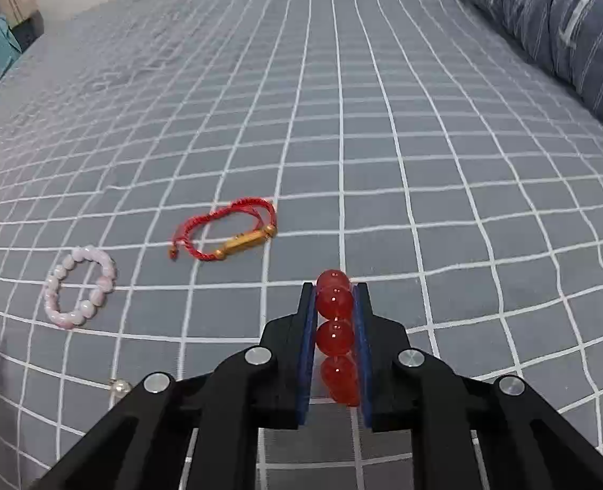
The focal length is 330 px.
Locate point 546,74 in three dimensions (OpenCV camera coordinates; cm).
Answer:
(38.9, -26.9, 36.3)

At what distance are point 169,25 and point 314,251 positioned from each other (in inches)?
28.28

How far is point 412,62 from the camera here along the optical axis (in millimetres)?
381

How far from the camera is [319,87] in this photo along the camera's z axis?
35.5 centimetres

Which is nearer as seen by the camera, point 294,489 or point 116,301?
point 294,489

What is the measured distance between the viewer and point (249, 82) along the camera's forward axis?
0.383 m

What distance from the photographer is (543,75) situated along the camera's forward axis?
35.8cm

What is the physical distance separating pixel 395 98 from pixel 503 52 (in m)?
0.296

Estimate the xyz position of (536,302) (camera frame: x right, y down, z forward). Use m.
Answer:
(0.148, 0.041, 0.168)

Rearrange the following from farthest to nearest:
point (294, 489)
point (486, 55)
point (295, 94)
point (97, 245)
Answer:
point (486, 55), point (295, 94), point (97, 245), point (294, 489)

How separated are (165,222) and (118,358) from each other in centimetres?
11.1

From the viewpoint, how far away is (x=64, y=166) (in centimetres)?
32.2

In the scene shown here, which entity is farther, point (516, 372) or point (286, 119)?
point (286, 119)

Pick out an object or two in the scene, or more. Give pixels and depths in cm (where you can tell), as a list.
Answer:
- red bead bracelet (336,335)
- bed (383,107): 31.3 cm
- pink bead bracelet (80,288)

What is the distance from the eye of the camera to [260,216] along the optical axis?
0.234 m

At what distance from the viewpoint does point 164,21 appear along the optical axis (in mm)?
619

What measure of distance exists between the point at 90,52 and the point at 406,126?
80.7cm

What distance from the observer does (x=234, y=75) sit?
404 mm
